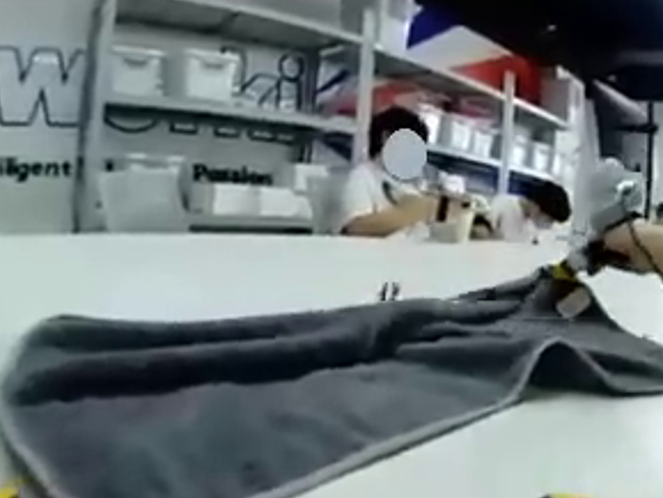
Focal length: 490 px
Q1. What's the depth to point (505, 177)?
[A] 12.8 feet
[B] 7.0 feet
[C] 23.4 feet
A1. A

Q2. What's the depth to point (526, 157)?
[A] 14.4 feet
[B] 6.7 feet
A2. A

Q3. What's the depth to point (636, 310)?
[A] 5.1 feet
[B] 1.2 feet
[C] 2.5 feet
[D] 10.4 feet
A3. C

